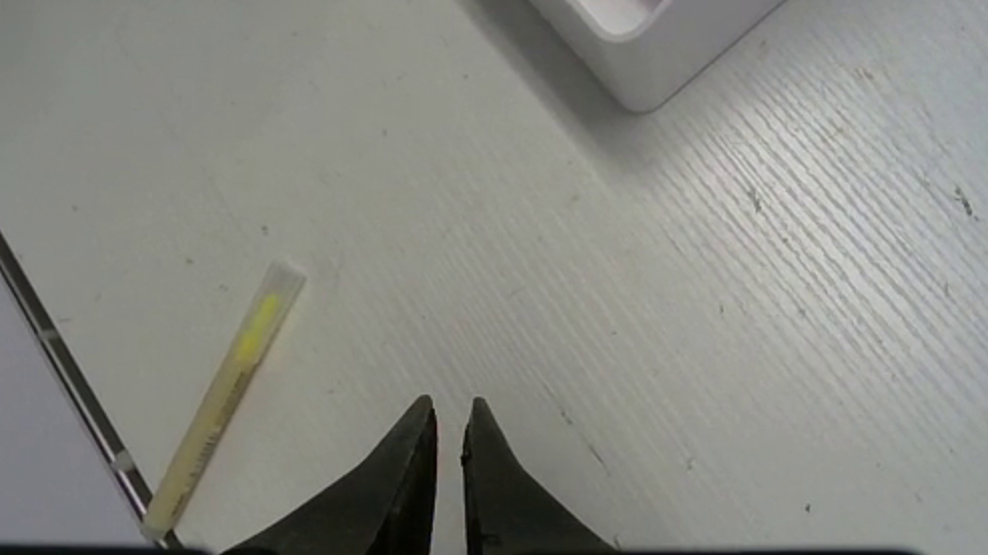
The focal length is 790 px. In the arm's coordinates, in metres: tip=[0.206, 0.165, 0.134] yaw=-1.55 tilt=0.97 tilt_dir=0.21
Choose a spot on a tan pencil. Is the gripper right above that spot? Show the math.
Tan pencil: at (223, 399)
Going straight down, the gripper lands at: (558, 398)
Error right in the picture ≈ -0.126 m
Error up in the picture ≈ -0.002 m
Picture right, in the arm's axes = (cos(yaw), sin(yaw)) = (cos(-1.55), sin(-1.55)) = (0.021, -1.000)
Picture up, in the arm's axes = (-sin(yaw), cos(yaw)) = (1.000, 0.021)
Move = error right · picture right + error up · picture up = -0.126 · (0.021, -1.000) + (-0.002) · (1.000, 0.021) = (-0.005, 0.126) m
Target = tip + move = (0.206, 0.165) + (-0.005, 0.126) = (0.201, 0.291) m
Distance to move = √((-0.005)² + 0.126²) = 0.126 m
Lined up (within 0.02 m)? 0.126 ≥ 0.02, so no
